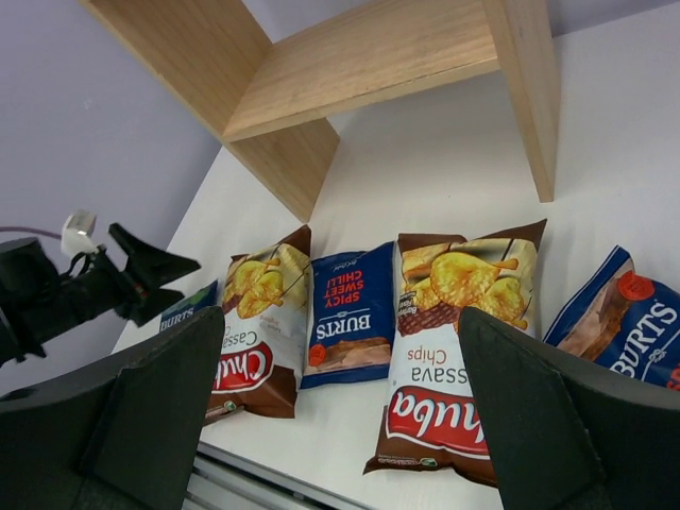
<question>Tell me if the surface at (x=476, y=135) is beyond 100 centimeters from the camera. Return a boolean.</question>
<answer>False</answer>
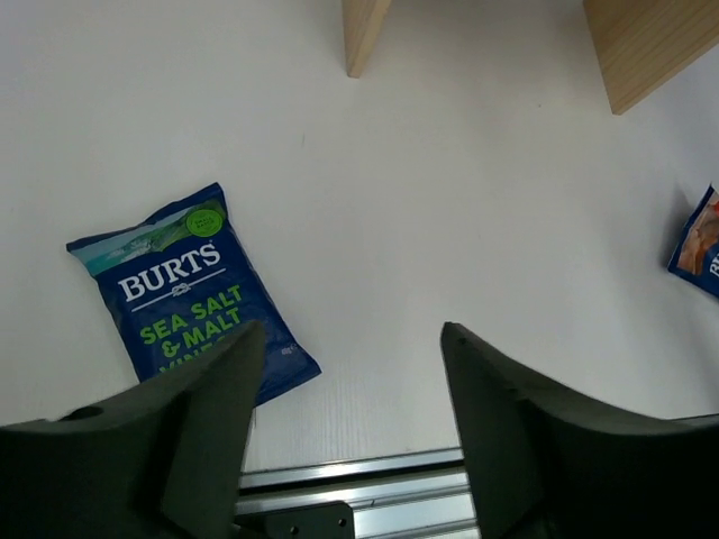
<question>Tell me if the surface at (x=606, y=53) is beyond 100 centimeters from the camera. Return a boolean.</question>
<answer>False</answer>
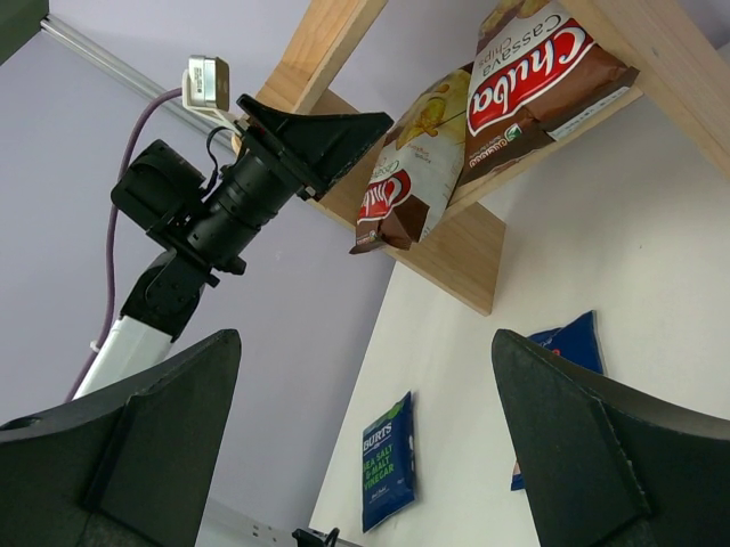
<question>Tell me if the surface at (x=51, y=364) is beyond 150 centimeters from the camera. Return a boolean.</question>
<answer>False</answer>
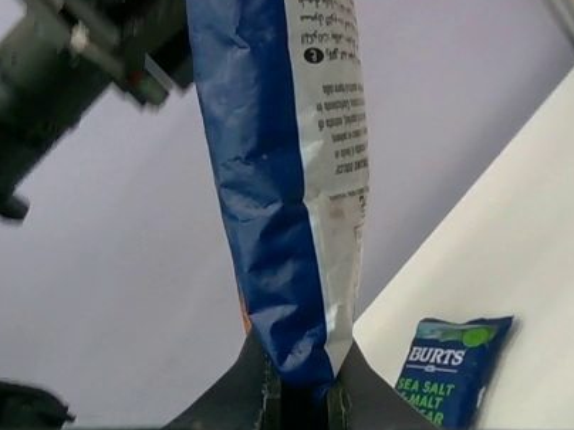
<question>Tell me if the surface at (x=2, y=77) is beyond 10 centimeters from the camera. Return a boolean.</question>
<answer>True</answer>
